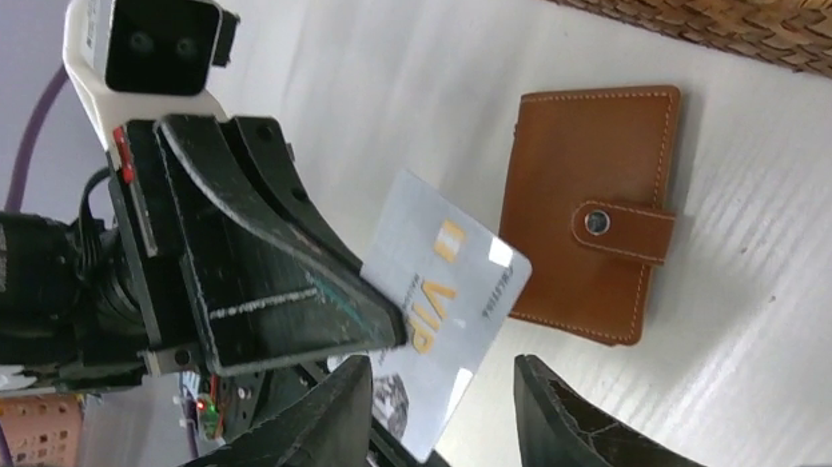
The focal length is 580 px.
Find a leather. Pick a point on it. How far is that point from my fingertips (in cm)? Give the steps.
Where the fingertips would meet: at (441, 364), depth ~ 15.0 cm
Leather: at (593, 140), depth ~ 24.3 cm
Forward = object depth - fingertip depth = 24.3 - 15.0 = 9.3 cm
Right of the fingertips ~ 6.3 cm
Down from the fingertips ~ -8.4 cm
Total distance = sqrt(forward**2 + right**2 + down**2) = sqrt(9.3**2 + 6.3**2 + (-8.4)**2) = 14.0 cm
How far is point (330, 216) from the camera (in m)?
0.398
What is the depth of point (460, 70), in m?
0.314
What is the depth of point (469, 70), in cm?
31.0
